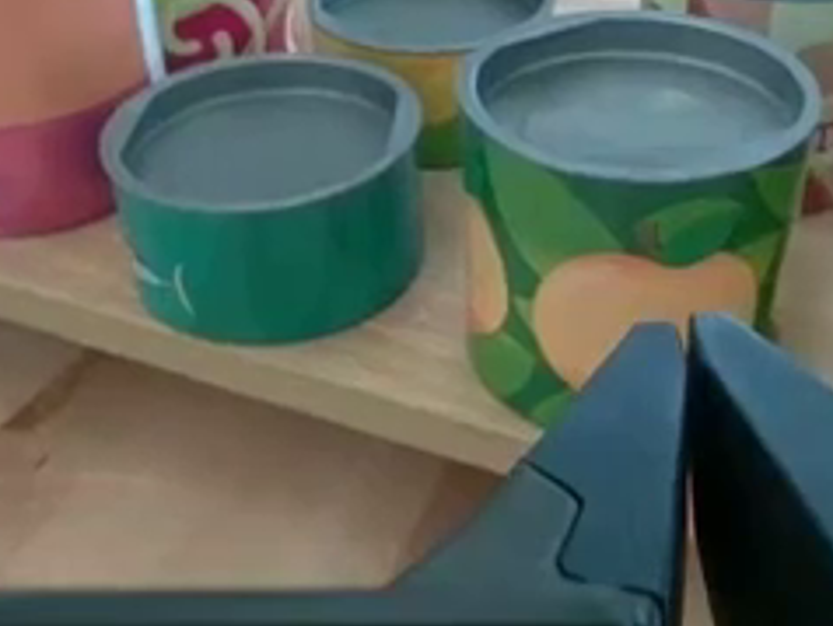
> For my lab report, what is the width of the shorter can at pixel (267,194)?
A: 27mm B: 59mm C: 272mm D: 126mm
B
